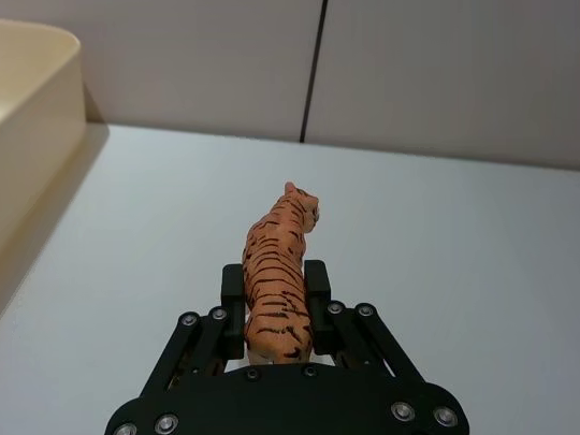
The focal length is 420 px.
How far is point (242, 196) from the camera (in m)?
0.320
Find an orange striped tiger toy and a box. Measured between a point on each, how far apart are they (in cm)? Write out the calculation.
Orange striped tiger toy: pixel (283, 273), depth ≈ 15.8 cm
Box: pixel (17, 145), depth ≈ 23.2 cm
Difference in the image plane ≈ 15.3 cm
Depth difference = 23.2 - 15.8 = 7.4 cm
Total distance = sqrt(difference in the image plane^2 + depth difference^2) = sqrt(15.3^2 + 7.4^2) = 17.0 cm
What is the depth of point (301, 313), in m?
0.148
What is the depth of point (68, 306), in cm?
22.4
